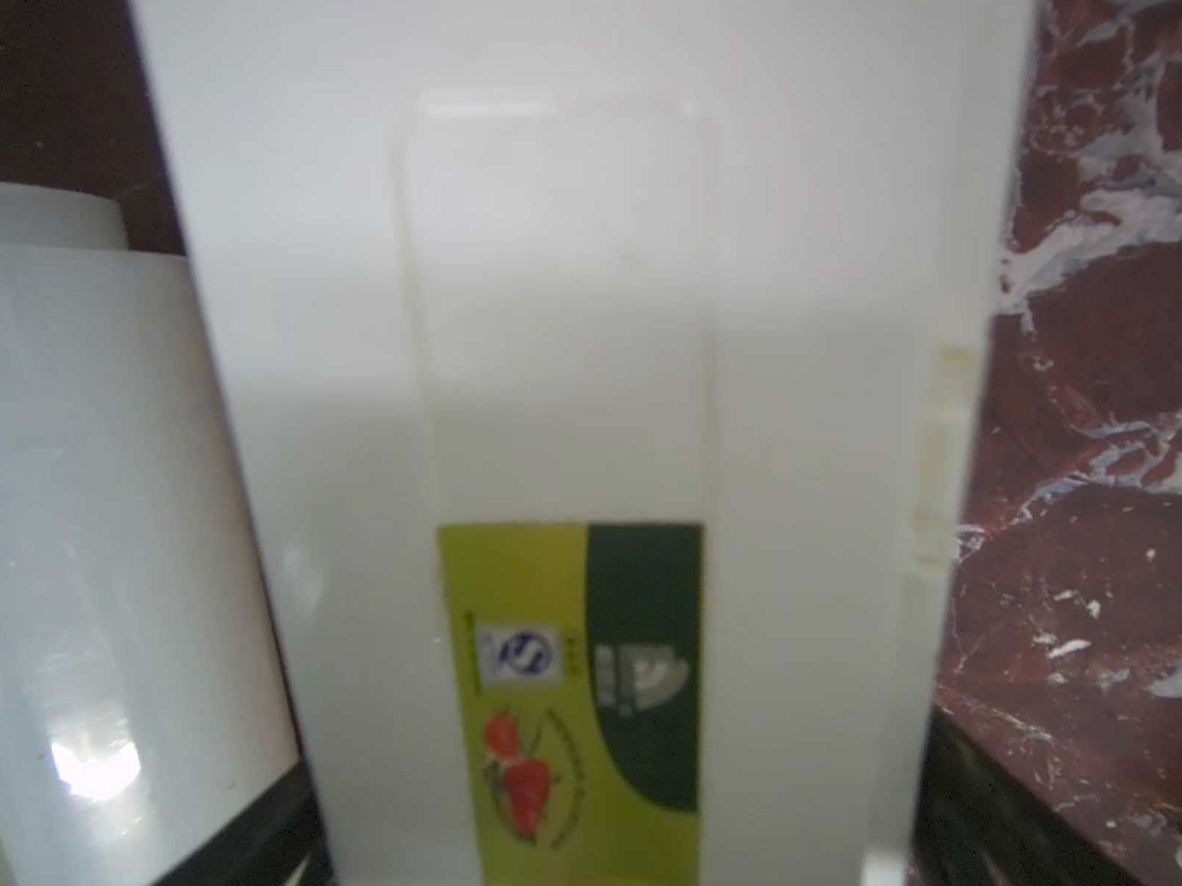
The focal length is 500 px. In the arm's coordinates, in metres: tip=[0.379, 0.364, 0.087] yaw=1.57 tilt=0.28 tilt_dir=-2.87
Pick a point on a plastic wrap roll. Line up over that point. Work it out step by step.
Plastic wrap roll: at (119, 712)
Where the gripper would land: (662, 557)
Gap right in the image ≈ -0.140 m
Gap up in the image ≈ -0.023 m
Image right, in the arm's axes = (cos(yaw), sin(yaw)) = (cos(1.57), sin(1.57)) = (0.001, 1.000)
Image up, in the arm's axes = (-sin(yaw), cos(yaw)) = (-1.000, 0.001)
Move = gap right × image right + gap up × image up = -0.140 × (0.001, 1.000) + (-0.023) × (-1.000, 0.001) = (0.023, -0.140) m
New position = tip + move = (0.379, 0.364) + (0.023, -0.140) = (0.402, 0.224) m
Distance to move = √(0.023² + (-0.140)²) = 0.142 m
Lined up before moving (within 0.02 m)? 0.142 ≥ 0.02, so no
